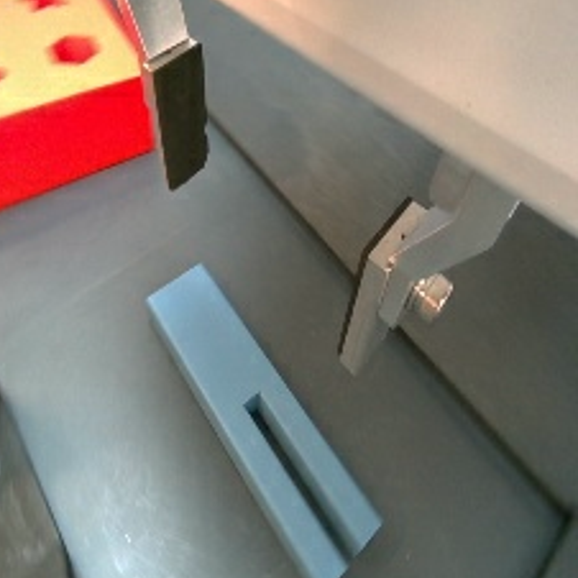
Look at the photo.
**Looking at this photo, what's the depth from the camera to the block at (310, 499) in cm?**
20.0 cm

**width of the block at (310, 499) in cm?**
4.1 cm

